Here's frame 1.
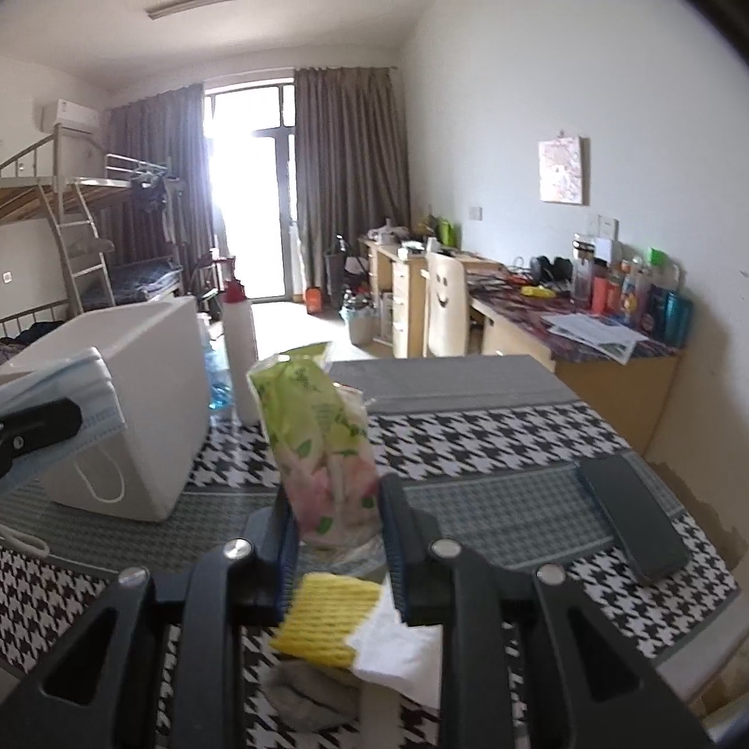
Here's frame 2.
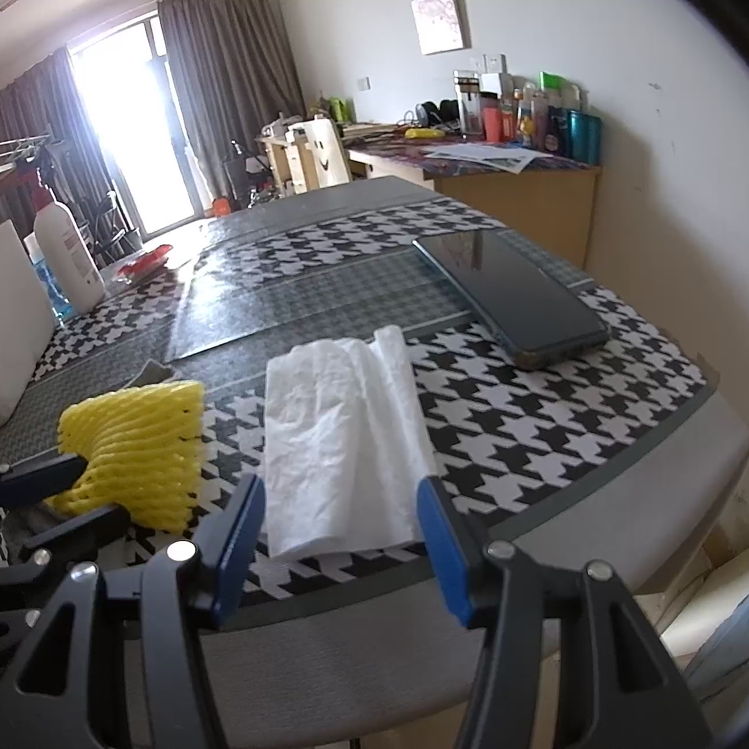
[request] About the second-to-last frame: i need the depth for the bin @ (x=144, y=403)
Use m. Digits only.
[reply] 0.248
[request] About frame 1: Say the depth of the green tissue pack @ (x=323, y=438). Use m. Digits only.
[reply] 0.113
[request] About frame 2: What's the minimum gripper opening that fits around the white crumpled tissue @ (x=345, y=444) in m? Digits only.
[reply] 0.073
